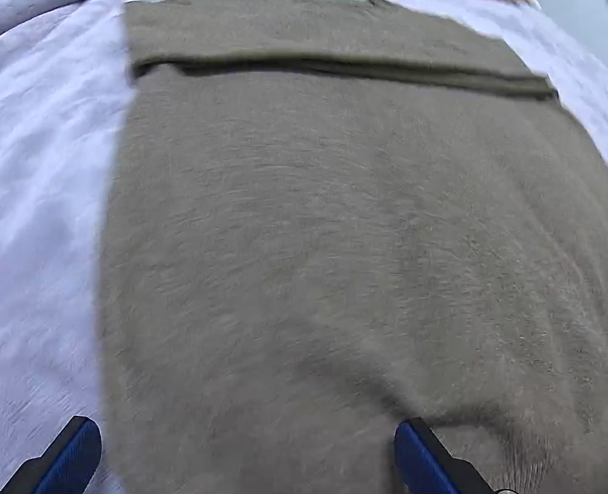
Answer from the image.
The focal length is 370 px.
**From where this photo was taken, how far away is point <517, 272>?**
16.5 cm

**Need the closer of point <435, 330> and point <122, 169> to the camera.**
point <435, 330>

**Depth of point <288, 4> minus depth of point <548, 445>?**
23.7 cm

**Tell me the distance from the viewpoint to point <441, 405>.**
12.1 cm

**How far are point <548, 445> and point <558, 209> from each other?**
15.0 cm

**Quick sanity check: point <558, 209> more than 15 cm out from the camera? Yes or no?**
yes

